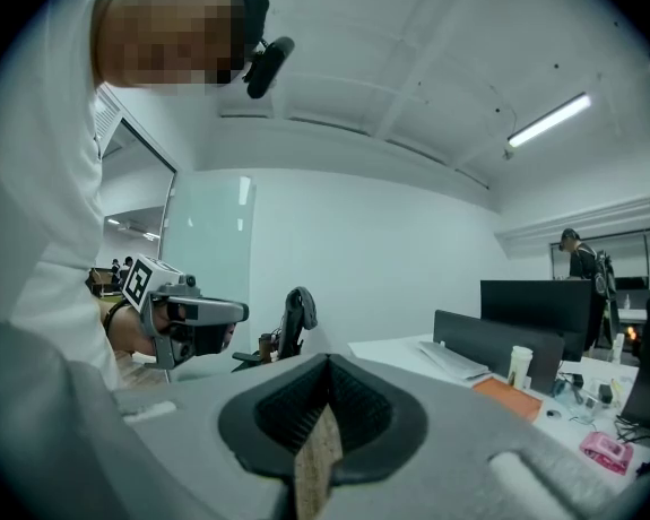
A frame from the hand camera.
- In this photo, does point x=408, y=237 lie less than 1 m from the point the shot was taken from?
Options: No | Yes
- No
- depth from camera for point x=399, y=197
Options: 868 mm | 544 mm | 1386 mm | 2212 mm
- 2212 mm
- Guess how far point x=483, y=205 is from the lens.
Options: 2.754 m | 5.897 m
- 2.754 m
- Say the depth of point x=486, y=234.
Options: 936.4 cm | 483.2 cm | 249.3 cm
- 249.3 cm
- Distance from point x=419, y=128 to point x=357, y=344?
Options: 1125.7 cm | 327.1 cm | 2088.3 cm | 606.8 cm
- 327.1 cm
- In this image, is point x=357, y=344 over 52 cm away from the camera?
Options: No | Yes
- Yes
